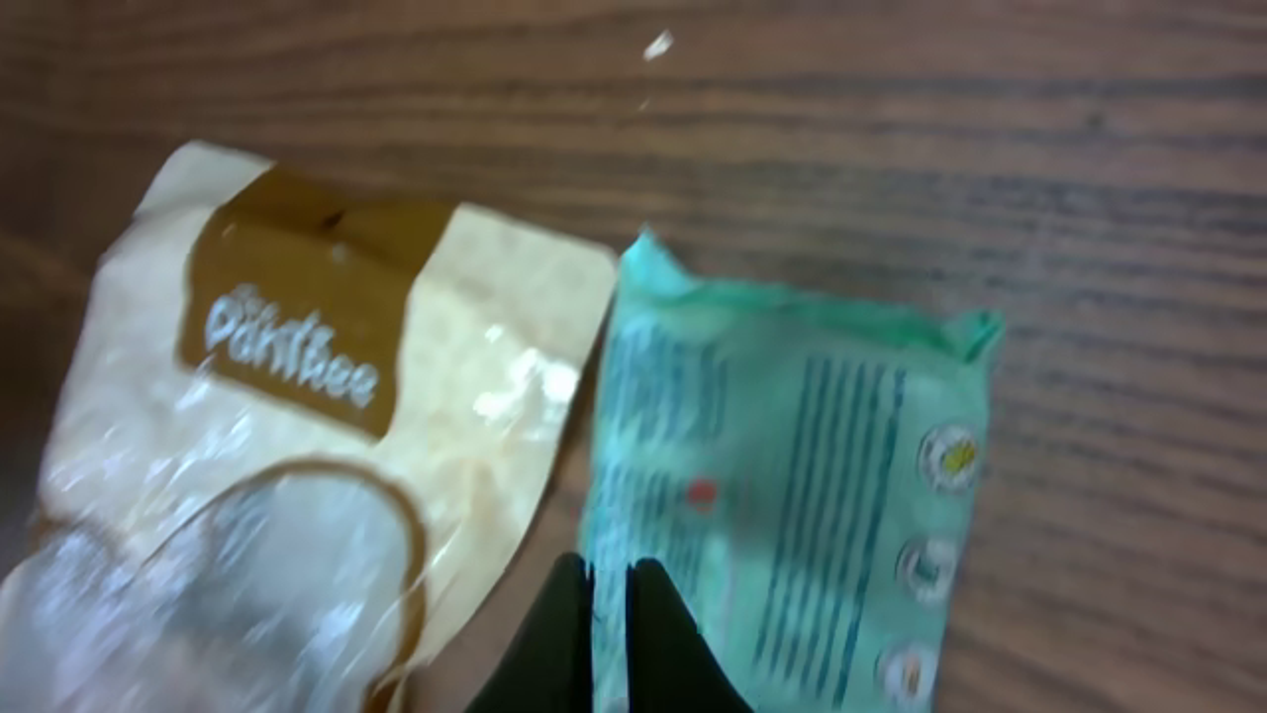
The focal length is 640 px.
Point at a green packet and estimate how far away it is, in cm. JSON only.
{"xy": [794, 494], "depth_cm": 11.7}
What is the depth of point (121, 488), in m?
0.168
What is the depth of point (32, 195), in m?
0.222
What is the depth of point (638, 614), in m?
0.073
